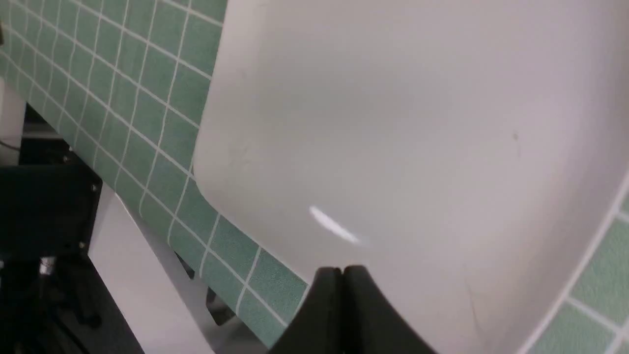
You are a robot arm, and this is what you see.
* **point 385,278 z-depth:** 0.270 m
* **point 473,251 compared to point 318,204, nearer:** point 473,251
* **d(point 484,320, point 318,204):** 0.123 m
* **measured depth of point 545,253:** 0.212 m
